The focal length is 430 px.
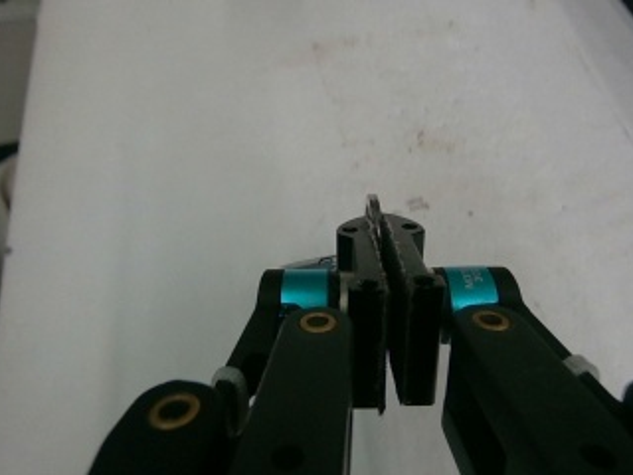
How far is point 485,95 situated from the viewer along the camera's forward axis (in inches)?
7.61

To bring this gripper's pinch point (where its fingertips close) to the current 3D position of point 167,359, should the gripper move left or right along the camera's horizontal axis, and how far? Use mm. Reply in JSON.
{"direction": "left", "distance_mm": 64}

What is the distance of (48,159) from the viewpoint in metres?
0.19

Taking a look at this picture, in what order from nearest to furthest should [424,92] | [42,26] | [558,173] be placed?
[558,173] → [424,92] → [42,26]

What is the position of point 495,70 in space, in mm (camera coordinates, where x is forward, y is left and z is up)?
(200, -85, 79)

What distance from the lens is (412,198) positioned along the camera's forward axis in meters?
0.17

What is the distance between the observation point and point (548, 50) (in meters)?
0.20

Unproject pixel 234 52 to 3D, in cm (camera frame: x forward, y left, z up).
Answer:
(21.2, 4.0, 9.1)

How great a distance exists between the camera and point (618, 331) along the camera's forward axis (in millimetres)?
145

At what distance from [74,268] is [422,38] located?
188 millimetres

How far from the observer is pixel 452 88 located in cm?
19.6

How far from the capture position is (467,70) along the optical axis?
0.20m

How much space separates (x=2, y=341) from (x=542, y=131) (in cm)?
22.8

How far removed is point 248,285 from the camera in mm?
159

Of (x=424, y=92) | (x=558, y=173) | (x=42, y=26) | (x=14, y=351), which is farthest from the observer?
(x=42, y=26)

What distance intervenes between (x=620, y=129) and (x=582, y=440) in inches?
7.34

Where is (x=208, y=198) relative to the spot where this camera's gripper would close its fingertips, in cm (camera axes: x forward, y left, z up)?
(6.5, 5.7, 2.2)

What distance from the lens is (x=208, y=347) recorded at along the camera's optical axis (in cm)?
15.0

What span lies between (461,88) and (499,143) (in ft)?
0.11

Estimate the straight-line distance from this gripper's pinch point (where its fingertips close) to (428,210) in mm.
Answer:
68

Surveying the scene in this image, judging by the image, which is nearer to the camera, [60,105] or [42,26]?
[60,105]

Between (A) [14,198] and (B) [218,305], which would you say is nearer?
(B) [218,305]

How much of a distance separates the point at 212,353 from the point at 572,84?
196mm

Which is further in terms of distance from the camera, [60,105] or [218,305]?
[60,105]

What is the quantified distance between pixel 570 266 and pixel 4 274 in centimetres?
21.4

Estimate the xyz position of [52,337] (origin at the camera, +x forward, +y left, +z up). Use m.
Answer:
(0.155, 0.094, -0.035)

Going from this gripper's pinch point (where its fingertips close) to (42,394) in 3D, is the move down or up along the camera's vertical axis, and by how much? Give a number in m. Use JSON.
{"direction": "down", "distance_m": 0.047}
